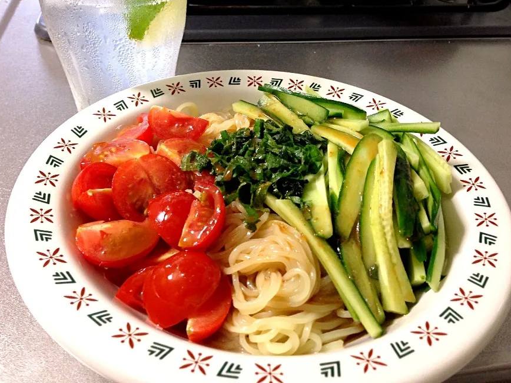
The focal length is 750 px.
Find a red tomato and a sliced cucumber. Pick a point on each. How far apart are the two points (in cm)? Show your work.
Red tomato: pixel (115, 242), depth ~ 32.6 cm
Sliced cucumber: pixel (387, 212), depth ~ 32.3 cm
Gap across the image ~ 11.9 cm
Depth gap = 32.6 - 32.3 = 0.3 cm
Total distance = sqrt(gap across the image**2 + depth gap**2) = sqrt(11.9**2 + 0.3**2) = 11.9 cm
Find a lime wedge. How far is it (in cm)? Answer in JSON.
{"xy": [144, 3], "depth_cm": 40.3}
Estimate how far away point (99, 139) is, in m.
0.378
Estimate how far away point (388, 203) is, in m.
0.324
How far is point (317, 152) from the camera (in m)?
0.362
